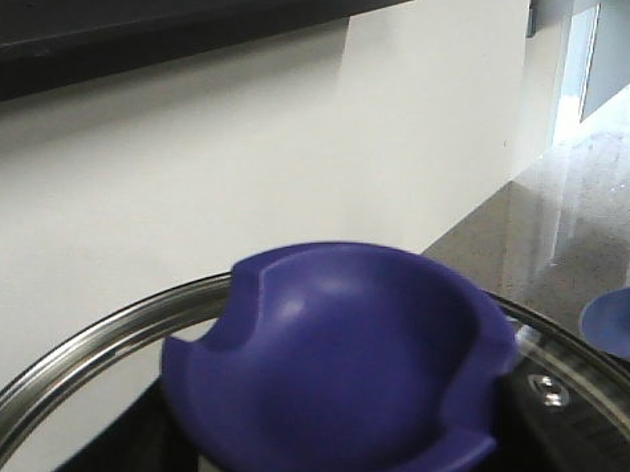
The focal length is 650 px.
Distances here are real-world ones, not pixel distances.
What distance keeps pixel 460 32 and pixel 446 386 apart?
61.5 cm

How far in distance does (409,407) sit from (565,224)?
28.80 inches

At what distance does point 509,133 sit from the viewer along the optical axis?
33.94 inches

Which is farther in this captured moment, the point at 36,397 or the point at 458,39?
the point at 458,39

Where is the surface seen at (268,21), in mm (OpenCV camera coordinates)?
(-25, -118, 361)

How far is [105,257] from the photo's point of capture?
0.395m

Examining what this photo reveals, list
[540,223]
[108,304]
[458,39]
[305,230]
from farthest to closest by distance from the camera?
[540,223]
[458,39]
[305,230]
[108,304]

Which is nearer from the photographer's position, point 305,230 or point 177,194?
point 177,194

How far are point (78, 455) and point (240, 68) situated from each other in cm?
38.4

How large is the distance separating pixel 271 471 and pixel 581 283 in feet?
2.128

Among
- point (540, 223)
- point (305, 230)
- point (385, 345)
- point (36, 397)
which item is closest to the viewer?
point (385, 345)

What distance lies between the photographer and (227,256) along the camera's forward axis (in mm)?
482

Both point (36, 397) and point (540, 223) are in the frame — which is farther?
point (540, 223)

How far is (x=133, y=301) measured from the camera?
0.421m

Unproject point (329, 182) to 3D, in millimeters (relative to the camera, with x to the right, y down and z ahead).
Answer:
(13, -46, 560)

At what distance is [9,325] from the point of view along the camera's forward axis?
1.174 feet

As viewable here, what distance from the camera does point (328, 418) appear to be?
111mm

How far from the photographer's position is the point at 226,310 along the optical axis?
0.125m

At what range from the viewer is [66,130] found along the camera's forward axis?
0.353 metres

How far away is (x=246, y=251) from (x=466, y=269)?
0.296 m

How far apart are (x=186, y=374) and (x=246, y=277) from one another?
28 millimetres

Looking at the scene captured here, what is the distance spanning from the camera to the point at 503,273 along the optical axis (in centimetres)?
69.1

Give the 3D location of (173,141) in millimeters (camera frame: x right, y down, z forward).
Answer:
(-88, -59, 413)
